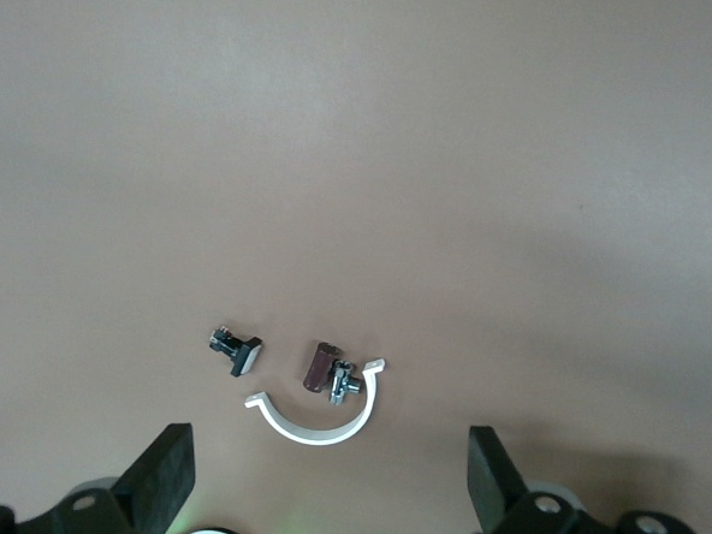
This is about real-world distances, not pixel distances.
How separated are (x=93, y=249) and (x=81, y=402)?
24.0 cm

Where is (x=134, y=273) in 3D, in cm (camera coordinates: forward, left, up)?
(63.4, 30.2, -0.9)

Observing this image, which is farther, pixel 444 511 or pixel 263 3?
pixel 444 511

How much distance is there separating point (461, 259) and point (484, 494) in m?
0.457

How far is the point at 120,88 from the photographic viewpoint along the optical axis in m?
0.579

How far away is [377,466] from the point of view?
2.145ft

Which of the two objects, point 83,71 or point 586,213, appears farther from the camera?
point 83,71

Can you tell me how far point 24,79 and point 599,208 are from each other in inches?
28.51

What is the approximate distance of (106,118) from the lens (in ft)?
1.936

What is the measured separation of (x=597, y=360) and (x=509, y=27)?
411mm

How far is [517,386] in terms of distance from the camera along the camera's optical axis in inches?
23.69

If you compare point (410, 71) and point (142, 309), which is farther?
point (142, 309)

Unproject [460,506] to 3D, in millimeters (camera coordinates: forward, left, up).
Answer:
(652, -148, -342)

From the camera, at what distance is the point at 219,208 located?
0.598 meters

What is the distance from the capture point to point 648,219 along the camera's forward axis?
536 mm

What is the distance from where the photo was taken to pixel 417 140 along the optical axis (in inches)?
21.60

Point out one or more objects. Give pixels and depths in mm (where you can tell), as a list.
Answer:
- small black clip [238, 349]: 620 mm
- white half-ring clamp [321, 437]

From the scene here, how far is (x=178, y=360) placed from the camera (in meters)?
0.656
